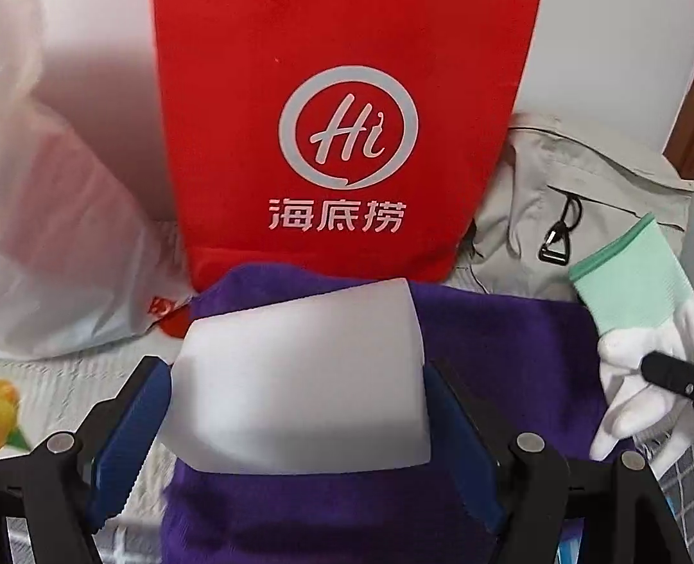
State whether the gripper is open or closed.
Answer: The gripper is open, with its jaws spread apart.
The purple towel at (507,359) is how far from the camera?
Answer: around 31.6cm
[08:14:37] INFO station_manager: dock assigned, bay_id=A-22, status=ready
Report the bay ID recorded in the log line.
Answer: The bay ID is A-22.
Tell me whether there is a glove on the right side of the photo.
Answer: Yes, there is.
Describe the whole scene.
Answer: A white, smooth-sided object sits in front of a purple cloth, between the two blue-padded jaws of a black gripper. Behind it stands a red bag with a white Hi logo and Chinese characters, with a pale plastic bag to the left and a beige fabric bag to the right. A white and mint-green glove is at the right, and part of something yellow or orange shows at the left edge.
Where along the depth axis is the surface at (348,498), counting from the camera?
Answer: around 22.3cm
